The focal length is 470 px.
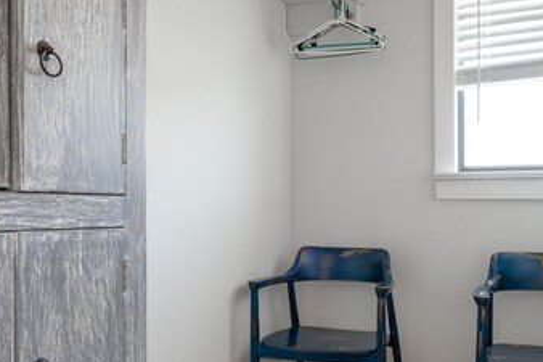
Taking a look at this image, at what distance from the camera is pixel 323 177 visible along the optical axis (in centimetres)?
243

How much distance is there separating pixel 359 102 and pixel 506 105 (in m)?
0.72

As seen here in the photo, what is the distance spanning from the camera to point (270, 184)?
2345 mm

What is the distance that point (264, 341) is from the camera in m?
1.94

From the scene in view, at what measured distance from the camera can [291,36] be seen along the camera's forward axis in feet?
8.44

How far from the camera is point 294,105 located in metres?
2.54

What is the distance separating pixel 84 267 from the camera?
34.4 inches

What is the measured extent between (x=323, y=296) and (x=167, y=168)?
1117 millimetres

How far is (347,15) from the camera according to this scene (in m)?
2.37

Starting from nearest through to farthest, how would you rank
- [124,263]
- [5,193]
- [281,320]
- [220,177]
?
1. [5,193]
2. [124,263]
3. [220,177]
4. [281,320]

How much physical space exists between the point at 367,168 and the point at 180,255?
3.43ft

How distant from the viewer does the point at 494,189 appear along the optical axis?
6.59 ft

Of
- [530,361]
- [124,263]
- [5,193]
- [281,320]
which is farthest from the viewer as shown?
[281,320]

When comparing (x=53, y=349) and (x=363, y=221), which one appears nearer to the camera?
(x=53, y=349)

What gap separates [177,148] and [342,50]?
94 cm

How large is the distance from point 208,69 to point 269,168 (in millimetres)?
589

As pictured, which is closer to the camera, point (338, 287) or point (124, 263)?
point (124, 263)

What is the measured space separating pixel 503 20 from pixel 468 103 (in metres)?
0.40

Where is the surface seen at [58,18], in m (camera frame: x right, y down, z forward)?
(-0.33, -0.26, 0.86)

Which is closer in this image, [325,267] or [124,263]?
[124,263]

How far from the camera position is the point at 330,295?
2.36 m

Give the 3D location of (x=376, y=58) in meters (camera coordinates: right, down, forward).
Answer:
(0.53, -0.60, 2.34)

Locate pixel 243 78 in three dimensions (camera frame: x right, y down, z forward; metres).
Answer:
(-0.11, -0.44, 2.16)
